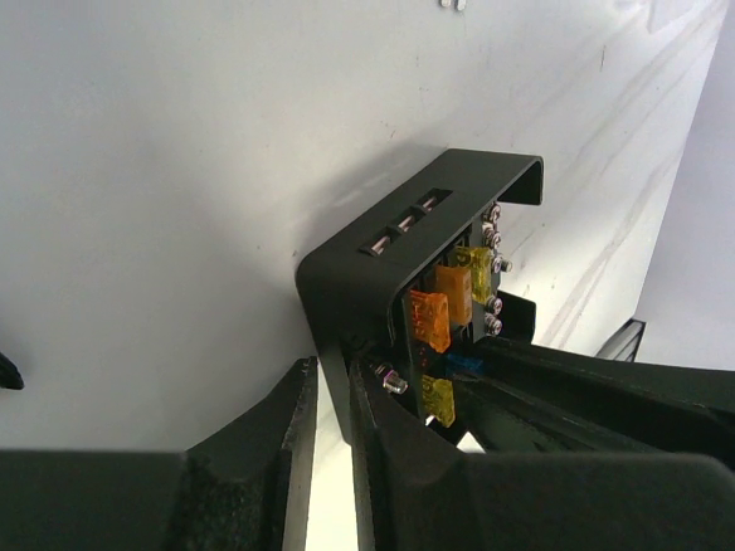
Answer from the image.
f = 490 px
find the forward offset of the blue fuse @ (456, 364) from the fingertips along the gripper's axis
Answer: 0.010 m.
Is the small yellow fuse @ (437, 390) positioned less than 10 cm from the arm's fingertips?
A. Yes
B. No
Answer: A
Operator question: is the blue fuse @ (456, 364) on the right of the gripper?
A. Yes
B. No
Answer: A
